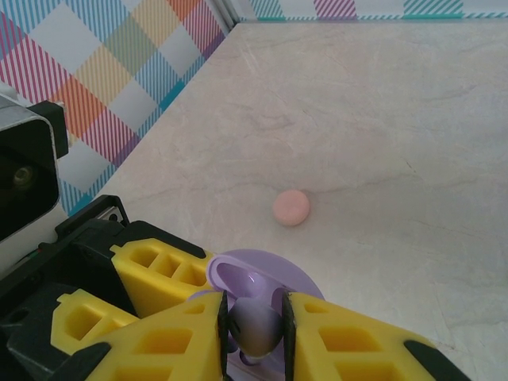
camera depth of the beige table near (380, 118)	432 mm
the purple earbud near (255, 326) - width	15 mm
depth at the purple earbud near (255, 326)	86 mm
point-to-point distance the purple earbud near (255, 326)–the beige table near (380, 118)	414 mm
